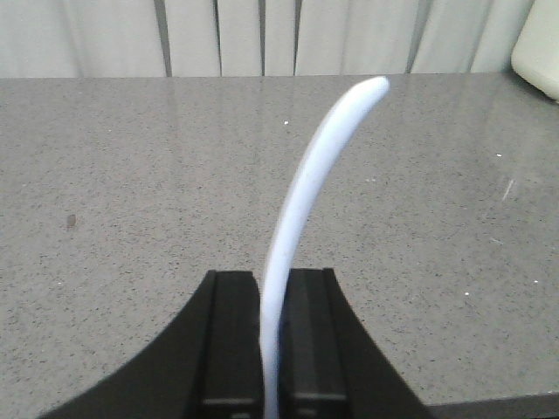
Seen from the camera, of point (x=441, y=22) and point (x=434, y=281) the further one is point (x=441, y=22).
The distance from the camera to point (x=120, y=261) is 46.0 cm.
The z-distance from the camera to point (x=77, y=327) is 39.7 cm.
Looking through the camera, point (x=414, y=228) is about 51.2 cm away.
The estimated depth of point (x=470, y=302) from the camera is 43.0 cm.
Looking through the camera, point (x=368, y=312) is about 41.7 cm away.
